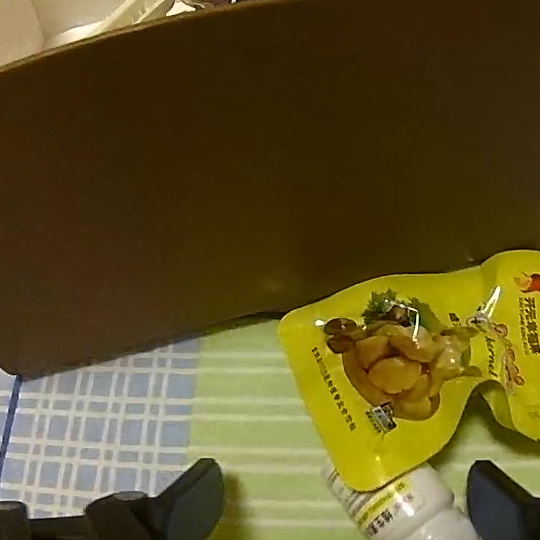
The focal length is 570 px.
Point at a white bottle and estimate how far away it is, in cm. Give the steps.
Location: (412, 520)
Edges: (365, 535), (441, 478)
Size in the image = sqrt((441 - 365)^2 + (535 - 478)^2) = 95 px
True size ≈ 2.6 cm
Distance = focal length * true size / size in the image = 570 * 2.6 / 95 = 15.6 cm
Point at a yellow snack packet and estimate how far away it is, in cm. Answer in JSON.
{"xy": [391, 356], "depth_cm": 17.2}
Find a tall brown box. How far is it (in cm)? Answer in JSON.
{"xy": [118, 193], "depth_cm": 12.7}
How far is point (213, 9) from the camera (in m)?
0.094
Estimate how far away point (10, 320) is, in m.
0.154
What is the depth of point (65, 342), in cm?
17.3
